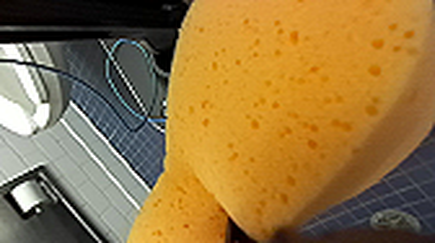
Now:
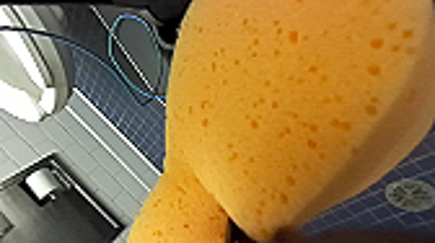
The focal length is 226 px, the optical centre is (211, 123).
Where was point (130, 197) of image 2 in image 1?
[118, 213]
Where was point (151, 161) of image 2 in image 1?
[141, 177]
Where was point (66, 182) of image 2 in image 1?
[52, 195]
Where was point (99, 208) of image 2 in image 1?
[85, 223]
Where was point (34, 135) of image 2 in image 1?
[25, 146]
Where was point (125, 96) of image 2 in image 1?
[120, 112]
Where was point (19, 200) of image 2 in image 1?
[2, 212]
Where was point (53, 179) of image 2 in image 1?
[40, 192]
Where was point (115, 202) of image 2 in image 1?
[101, 218]
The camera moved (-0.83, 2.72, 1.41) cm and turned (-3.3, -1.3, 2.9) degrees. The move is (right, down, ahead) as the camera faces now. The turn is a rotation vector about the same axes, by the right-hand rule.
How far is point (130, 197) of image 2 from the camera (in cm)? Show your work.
Match in image 1: (118, 213)
Lens distortion: small
With the camera's turn undone = (118, 213) rotated by (3.3, 1.3, -2.9) degrees = (130, 202)
Disparity in y = 202 − 197 = 5 px, too small to triangulate
Estimated depth ≈ 99.4 cm
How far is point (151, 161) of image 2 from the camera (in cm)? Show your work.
Match in image 1: (141, 177)
Lens distortion: small
With the camera's turn undone = (141, 177) rotated by (3.3, 1.3, -2.9) degrees = (150, 166)
Disparity in y = 166 − 161 = 5 px, too small to triangulate
Estimated depth ≈ 107.9 cm
